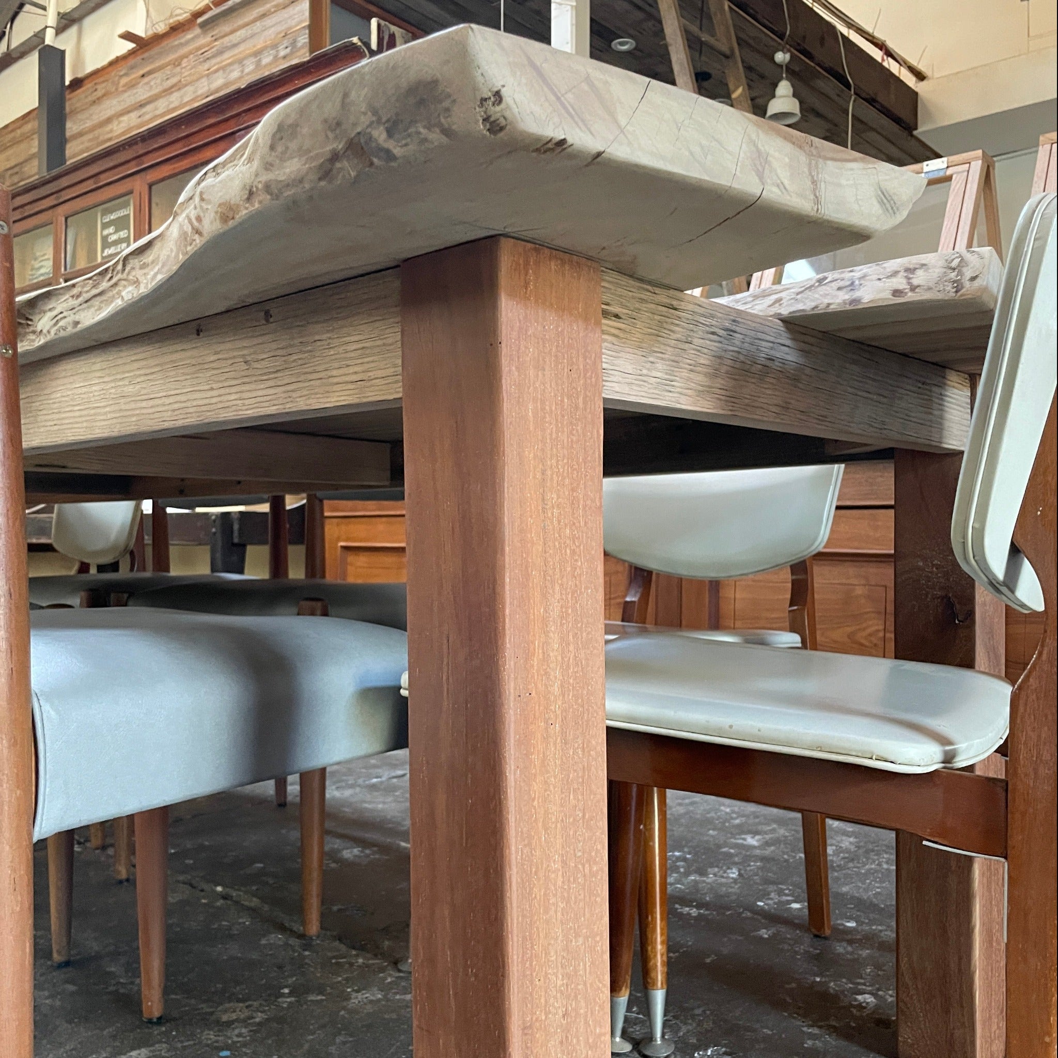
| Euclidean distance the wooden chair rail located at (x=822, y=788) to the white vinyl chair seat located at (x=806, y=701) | 7.9 cm |
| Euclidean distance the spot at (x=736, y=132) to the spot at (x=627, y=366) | 17.4 cm |
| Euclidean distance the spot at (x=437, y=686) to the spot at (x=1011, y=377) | 40.7 cm |
